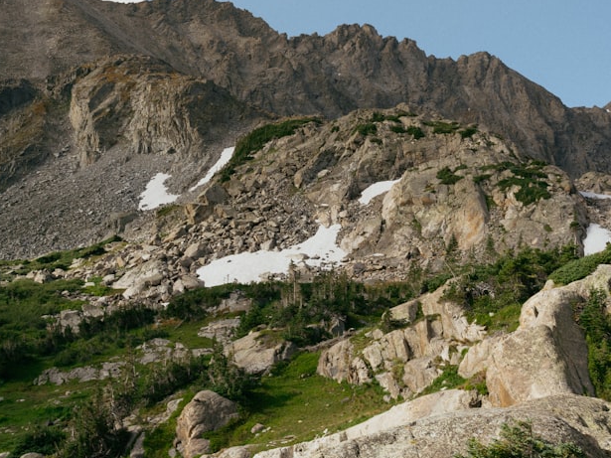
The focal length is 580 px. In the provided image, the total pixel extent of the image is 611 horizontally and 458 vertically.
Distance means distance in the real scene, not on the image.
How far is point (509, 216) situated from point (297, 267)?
19.8 meters

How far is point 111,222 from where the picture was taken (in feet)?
264

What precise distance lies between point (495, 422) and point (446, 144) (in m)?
57.9

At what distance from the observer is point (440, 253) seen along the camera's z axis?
5076 cm

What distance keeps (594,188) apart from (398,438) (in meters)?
64.5

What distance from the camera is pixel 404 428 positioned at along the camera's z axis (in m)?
11.9

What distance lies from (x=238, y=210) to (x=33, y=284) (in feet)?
71.1

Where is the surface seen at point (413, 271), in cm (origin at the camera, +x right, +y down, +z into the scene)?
(863, 338, 4570)

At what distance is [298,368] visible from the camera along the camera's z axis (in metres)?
33.9

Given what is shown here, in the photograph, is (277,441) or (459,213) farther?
(459,213)

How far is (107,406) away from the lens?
29.0 m

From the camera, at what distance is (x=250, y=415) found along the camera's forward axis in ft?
91.7

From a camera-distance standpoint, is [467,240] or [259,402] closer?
[259,402]

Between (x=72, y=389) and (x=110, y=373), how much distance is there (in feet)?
7.87

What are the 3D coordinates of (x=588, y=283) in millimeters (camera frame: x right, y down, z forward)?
(11845, 2284, 23607)

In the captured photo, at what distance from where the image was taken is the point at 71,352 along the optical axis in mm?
42561

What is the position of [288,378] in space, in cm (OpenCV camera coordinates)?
(-90, 838, 3299)

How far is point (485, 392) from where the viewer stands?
19164mm

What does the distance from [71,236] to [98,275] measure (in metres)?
24.0

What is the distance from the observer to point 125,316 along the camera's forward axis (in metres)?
47.3

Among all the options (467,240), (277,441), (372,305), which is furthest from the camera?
(467,240)

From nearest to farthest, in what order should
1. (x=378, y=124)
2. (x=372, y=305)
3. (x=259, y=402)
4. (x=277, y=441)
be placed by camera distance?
(x=277, y=441)
(x=259, y=402)
(x=372, y=305)
(x=378, y=124)

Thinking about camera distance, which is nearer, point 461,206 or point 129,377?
point 129,377
